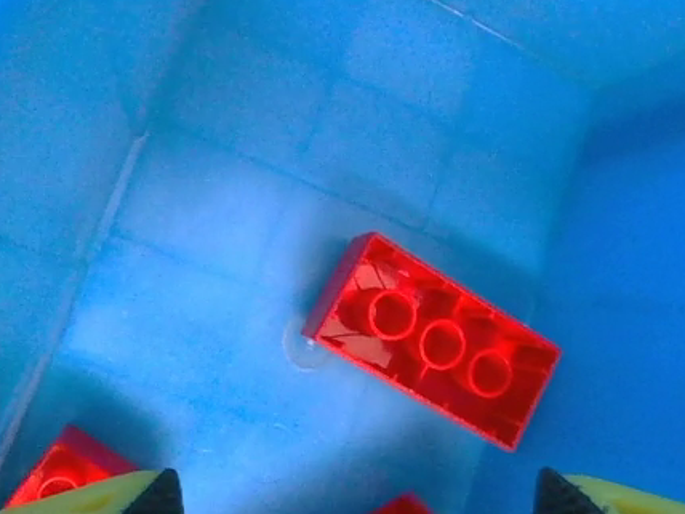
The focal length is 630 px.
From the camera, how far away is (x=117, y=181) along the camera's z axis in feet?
0.53

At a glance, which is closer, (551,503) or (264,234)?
(551,503)

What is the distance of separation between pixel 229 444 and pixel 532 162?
0.411 feet

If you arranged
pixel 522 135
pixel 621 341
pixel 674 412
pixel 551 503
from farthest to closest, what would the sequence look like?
pixel 522 135
pixel 621 341
pixel 674 412
pixel 551 503

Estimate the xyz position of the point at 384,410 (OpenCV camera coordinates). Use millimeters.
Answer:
(13, 46, 185)

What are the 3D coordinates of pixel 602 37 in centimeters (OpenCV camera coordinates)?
(7.5, -6.3, 17.9)

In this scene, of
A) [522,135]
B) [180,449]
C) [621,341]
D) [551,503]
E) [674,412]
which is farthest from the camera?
[522,135]

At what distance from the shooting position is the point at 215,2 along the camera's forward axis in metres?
0.17

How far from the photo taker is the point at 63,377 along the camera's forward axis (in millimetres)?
161

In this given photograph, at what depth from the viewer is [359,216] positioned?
0.606 feet

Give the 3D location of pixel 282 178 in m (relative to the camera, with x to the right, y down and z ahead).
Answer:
(-0.017, -0.022, 0.179)

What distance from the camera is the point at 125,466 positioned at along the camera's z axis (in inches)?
6.13

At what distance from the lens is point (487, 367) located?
16.6 cm

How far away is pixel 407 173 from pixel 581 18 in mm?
65

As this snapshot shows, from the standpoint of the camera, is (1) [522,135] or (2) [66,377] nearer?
(2) [66,377]

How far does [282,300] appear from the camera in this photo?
17.9cm

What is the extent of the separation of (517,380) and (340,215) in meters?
0.07

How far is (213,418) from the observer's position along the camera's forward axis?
0.17 m

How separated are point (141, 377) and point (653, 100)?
0.528 feet

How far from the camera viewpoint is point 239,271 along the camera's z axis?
0.18m

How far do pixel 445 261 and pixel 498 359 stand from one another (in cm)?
3.6

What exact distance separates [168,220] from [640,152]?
0.13 m

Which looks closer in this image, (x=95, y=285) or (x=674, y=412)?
(x=674, y=412)
